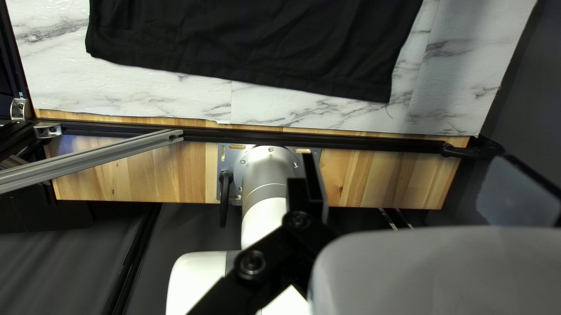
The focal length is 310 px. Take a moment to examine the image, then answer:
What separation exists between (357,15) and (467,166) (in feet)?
1.237

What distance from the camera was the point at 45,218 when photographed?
790 millimetres

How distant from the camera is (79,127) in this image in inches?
19.49

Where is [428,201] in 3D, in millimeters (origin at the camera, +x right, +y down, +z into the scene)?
(330, 89, 648)

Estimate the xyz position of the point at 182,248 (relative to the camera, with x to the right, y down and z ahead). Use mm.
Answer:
(-274, 276, 948)

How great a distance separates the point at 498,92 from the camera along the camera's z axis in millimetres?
550

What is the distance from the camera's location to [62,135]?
1.660 feet

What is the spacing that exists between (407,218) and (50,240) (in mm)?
984

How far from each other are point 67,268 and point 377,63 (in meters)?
0.915

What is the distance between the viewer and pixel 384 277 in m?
0.069

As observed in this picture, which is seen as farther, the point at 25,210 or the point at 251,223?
the point at 25,210

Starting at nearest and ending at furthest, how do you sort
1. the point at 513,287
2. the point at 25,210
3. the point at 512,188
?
the point at 513,287 < the point at 512,188 < the point at 25,210

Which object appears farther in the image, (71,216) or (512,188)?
(71,216)

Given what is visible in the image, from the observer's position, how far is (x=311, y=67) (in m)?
0.488

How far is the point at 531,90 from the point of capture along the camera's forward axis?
52.7cm

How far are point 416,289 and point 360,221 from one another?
629 mm

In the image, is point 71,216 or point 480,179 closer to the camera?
point 480,179

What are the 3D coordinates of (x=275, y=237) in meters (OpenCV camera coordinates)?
(0.001, 0.027, 0.106)

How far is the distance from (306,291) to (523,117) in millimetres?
629

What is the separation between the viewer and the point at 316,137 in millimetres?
547

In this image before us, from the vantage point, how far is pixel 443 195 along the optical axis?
25.38 inches

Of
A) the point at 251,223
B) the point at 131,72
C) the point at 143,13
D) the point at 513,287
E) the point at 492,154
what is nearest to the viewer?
the point at 513,287

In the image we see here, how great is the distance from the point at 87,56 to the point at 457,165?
0.681m
